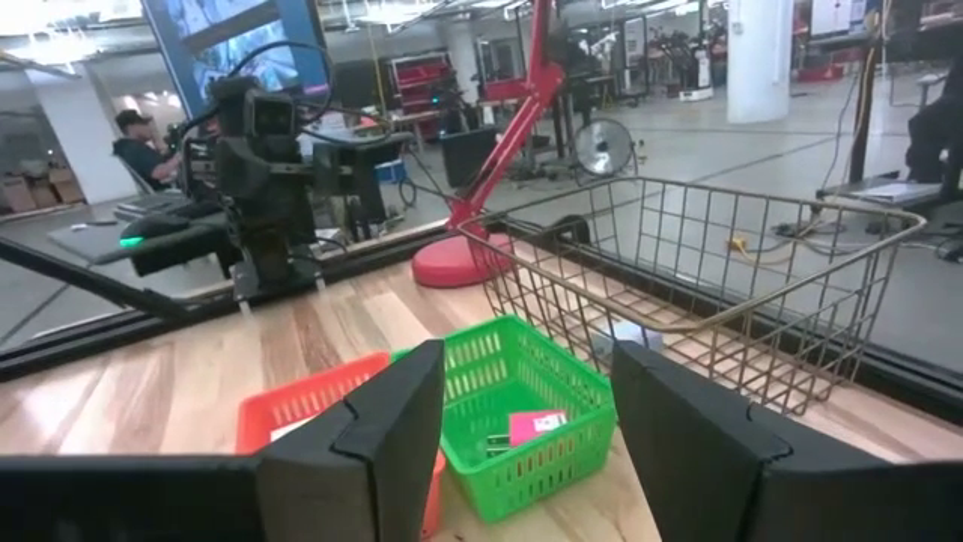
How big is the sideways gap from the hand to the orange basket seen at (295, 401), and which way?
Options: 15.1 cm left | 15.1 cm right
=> 15.1 cm left
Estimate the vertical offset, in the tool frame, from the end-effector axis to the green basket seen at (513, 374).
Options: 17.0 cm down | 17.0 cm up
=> 17.0 cm down
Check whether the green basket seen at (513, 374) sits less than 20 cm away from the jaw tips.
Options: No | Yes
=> No
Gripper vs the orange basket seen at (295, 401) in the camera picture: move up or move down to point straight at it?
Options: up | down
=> down
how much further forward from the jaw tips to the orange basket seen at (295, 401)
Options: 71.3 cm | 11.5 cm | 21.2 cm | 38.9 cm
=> 21.2 cm
